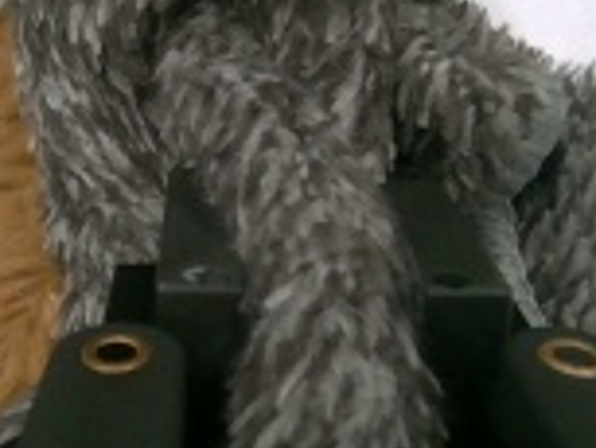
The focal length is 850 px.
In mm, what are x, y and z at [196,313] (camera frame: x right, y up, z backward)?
(-9, -8, -77)

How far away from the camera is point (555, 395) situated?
0.071 metres

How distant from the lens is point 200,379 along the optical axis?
78 mm

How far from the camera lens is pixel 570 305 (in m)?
0.113

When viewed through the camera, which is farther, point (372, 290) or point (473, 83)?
point (473, 83)

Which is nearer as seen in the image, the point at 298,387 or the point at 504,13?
the point at 298,387

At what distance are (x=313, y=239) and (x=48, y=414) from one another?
0.029 meters

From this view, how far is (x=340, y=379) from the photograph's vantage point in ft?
0.238

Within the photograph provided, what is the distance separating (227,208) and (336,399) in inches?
0.94

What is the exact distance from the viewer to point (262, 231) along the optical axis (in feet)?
0.271

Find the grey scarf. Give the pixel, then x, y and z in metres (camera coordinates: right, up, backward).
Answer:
[262, 21], at (-0.005, 0.025, -0.104)

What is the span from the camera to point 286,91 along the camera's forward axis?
0.309 ft

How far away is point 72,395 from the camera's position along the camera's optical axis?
6.6 cm

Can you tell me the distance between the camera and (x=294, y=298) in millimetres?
77

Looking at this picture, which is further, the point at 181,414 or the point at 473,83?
the point at 473,83

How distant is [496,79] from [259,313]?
0.043 m

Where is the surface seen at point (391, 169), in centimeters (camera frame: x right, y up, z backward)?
(1.1, 0.7, -10.6)

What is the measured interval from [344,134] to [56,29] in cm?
3.9
